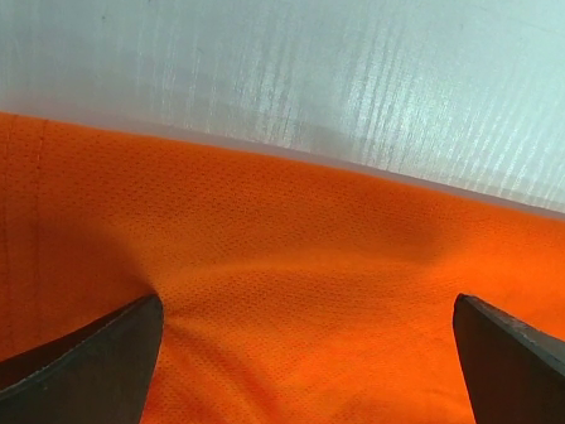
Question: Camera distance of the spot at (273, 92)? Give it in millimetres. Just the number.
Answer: 138

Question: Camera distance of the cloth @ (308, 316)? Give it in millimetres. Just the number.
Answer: 158

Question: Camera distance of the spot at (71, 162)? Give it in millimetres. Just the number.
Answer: 129

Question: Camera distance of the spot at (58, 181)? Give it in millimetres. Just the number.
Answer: 130

